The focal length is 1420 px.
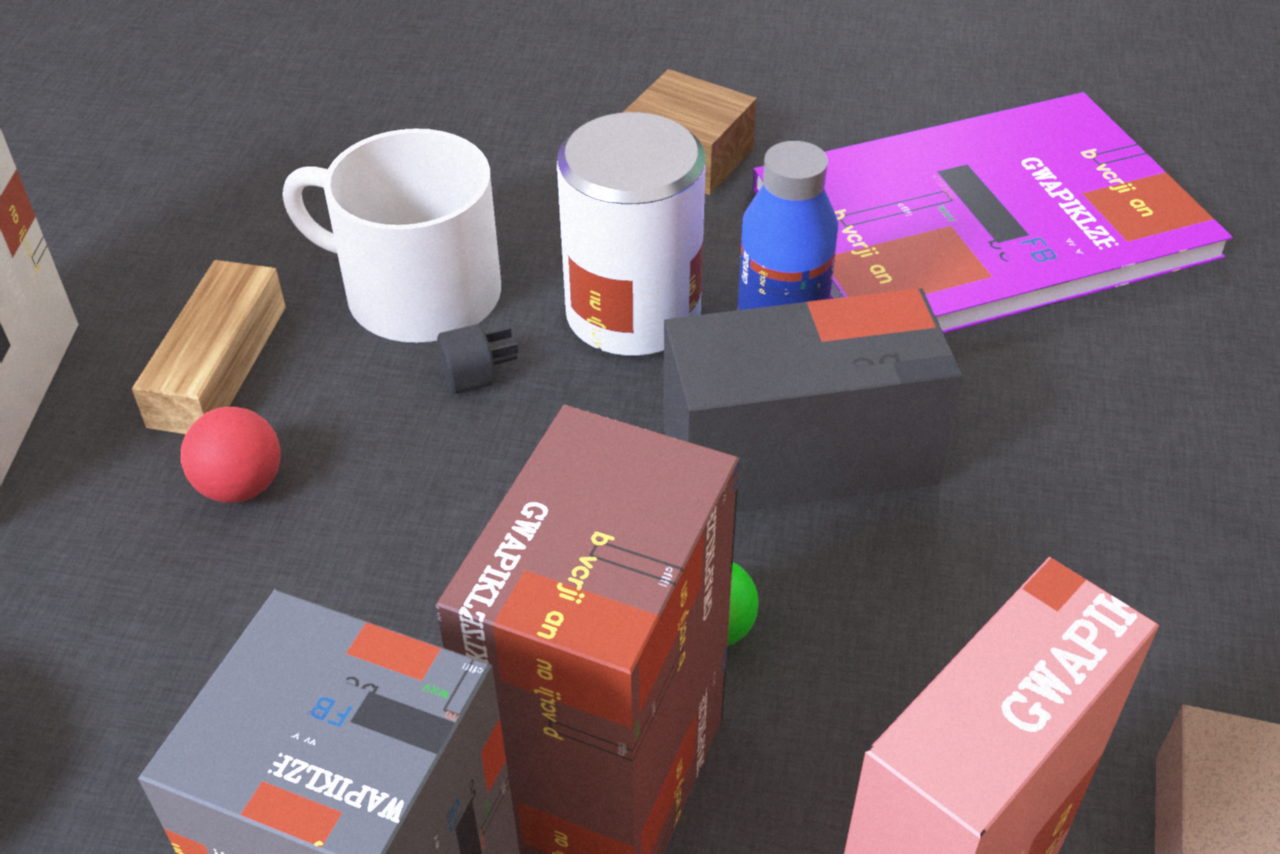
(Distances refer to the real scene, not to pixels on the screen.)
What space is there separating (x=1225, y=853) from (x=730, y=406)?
265 millimetres

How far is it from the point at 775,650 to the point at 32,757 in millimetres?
321

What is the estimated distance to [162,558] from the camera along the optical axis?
672 mm

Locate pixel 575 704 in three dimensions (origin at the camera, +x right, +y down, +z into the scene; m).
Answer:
(-0.021, 0.089, 0.454)

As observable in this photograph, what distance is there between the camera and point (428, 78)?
3.116ft

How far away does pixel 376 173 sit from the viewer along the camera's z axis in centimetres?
78.4

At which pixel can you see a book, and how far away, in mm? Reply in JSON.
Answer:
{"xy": [1009, 213], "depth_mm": 822}

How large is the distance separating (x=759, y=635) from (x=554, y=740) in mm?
183

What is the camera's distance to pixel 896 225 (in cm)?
81.6

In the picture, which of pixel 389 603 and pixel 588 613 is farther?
pixel 389 603

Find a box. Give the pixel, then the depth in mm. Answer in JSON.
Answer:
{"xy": [603, 630], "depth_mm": 438}

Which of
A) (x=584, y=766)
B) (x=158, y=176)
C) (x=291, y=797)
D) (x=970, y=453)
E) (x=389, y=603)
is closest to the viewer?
(x=291, y=797)

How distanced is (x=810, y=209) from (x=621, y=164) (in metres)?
0.096

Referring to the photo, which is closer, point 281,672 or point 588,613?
point 281,672

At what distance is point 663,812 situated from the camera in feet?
1.780

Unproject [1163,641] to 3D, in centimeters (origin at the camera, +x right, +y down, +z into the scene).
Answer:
(23.4, 9.6, 63.6)

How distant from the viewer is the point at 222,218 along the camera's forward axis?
84.8 centimetres

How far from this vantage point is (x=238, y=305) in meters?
0.748

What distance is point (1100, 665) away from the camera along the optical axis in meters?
0.435
